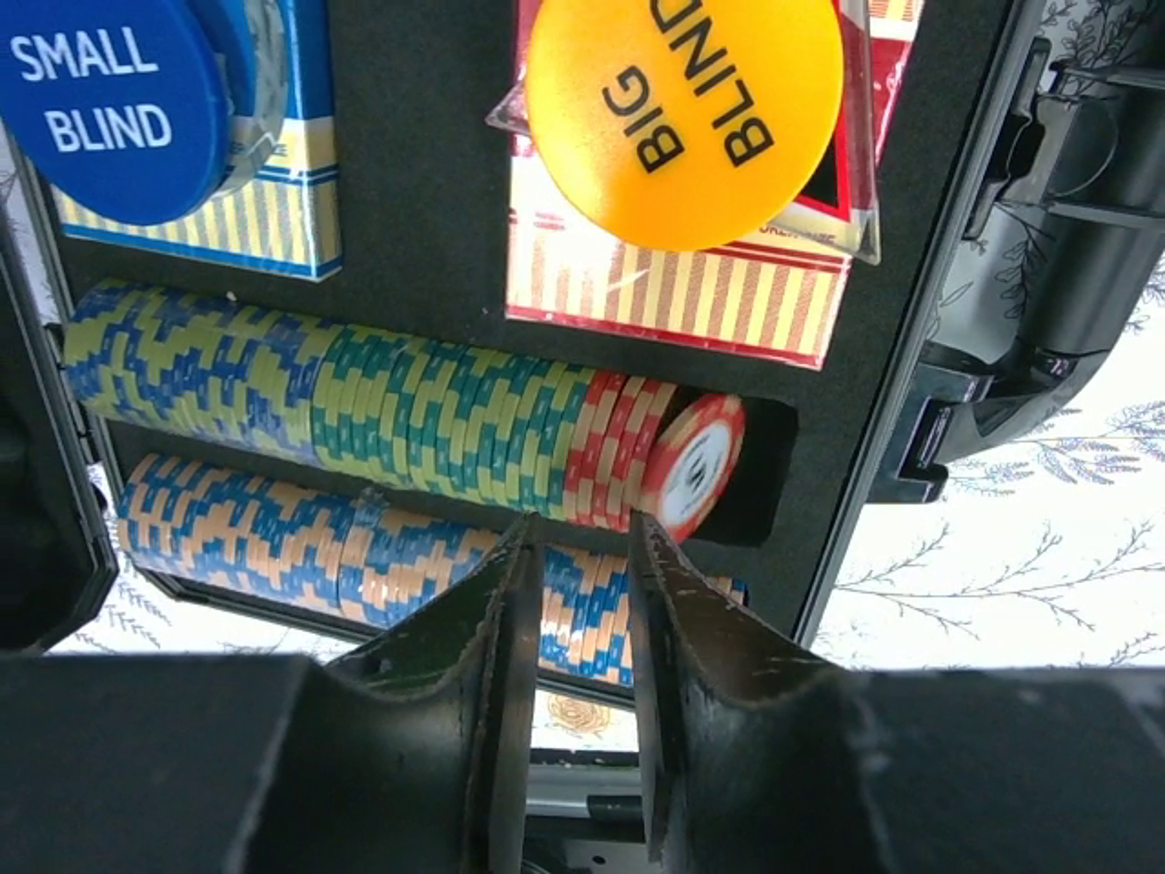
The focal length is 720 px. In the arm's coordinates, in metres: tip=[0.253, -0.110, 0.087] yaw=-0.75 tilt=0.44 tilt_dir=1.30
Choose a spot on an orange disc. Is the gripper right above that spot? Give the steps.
Orange disc: at (685, 113)
Going straight down, the gripper lands at: (594, 506)
Gap right in the picture ~ 0.017 m
Gap up in the picture ~ 0.080 m
Picture right, in the arm's axes = (cos(yaw), sin(yaw)) = (cos(-0.75), sin(-0.75)) = (0.732, -0.682)
Picture up, in the arm's axes = (-sin(yaw), cos(yaw)) = (0.682, 0.732)
Move = gap right * picture right + gap up * picture up = 0.017 * (0.732, -0.682) + 0.080 * (0.682, 0.732) = (0.067, 0.047) m
New position = tip + move = (0.253, -0.110) + (0.067, 0.047) = (0.320, -0.063) m
Distance to move = sqrt(0.067**2 + 0.047**2) = 0.082 m
Lined up (within 0.02 m)? 0.082 >= 0.02, so no
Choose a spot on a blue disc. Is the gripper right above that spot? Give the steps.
Blue disc: at (115, 104)
Going straight down, the gripper lands at: (594, 506)
Gap right in the picture ~ -0.087 m
Gap up in the picture ~ 0.082 m
Picture right, in the arm's axes = (cos(yaw), sin(yaw)) = (cos(-0.75), sin(-0.75)) = (0.732, -0.682)
Picture up, in the arm's axes = (-sin(yaw), cos(yaw)) = (0.682, 0.732)
Move = gap right * picture right + gap up * picture up = -0.087 * (0.732, -0.682) + 0.082 * (0.682, 0.732) = (-0.008, 0.119) m
New position = tip + move = (0.253, -0.110) + (-0.008, 0.119) = (0.245, 0.009) m
Distance to move = sqrt((-0.008)**2 + 0.119**2) = 0.119 m
Lined up (within 0.02 m)? 0.119 >= 0.02, so no
